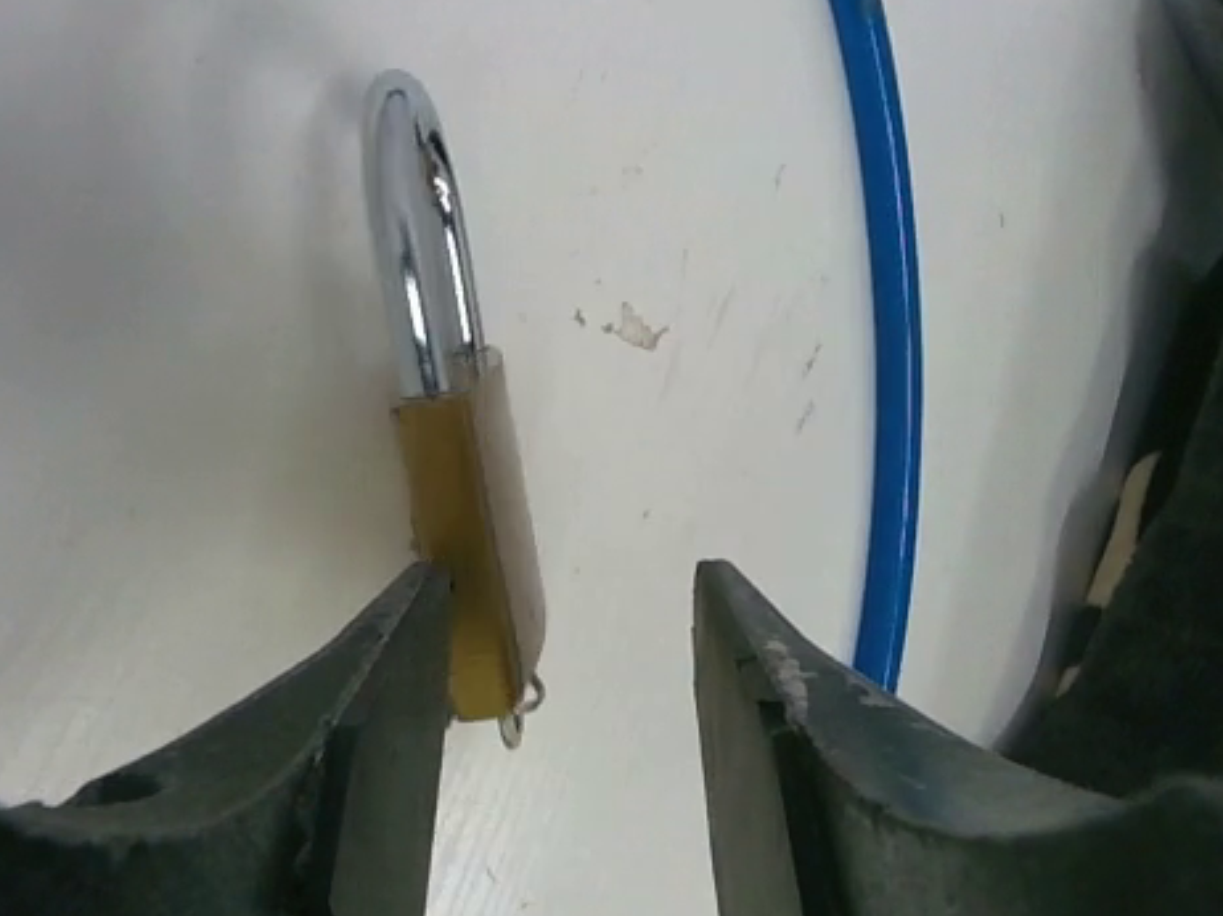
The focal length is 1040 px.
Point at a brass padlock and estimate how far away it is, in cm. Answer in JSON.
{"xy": [453, 424], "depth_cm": 18.0}
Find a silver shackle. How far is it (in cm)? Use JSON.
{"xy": [414, 199], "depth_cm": 19.2}
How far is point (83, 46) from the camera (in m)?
0.162
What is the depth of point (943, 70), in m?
0.318
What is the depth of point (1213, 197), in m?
0.460
